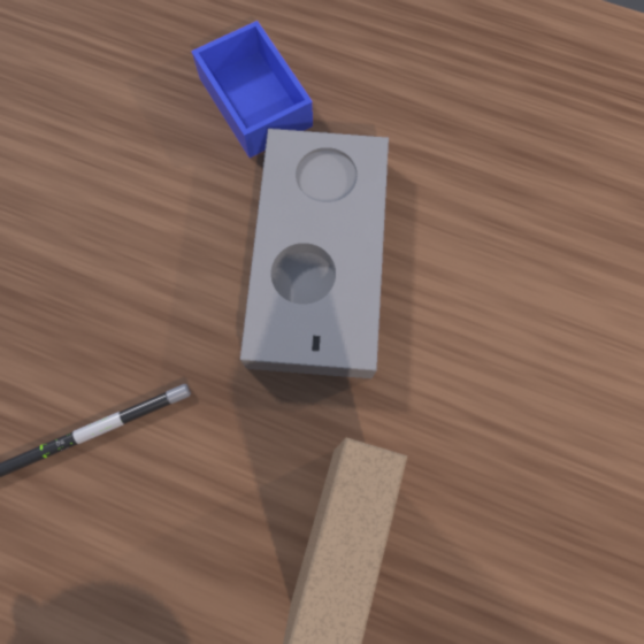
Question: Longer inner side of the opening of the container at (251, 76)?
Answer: about 6.4 centimeters

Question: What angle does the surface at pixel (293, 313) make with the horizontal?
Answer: about 0°

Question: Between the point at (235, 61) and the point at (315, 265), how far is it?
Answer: about 16.1 centimeters

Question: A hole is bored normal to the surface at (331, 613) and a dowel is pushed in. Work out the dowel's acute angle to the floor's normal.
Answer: about 0°

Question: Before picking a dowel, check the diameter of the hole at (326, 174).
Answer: about 3.6 centimeters

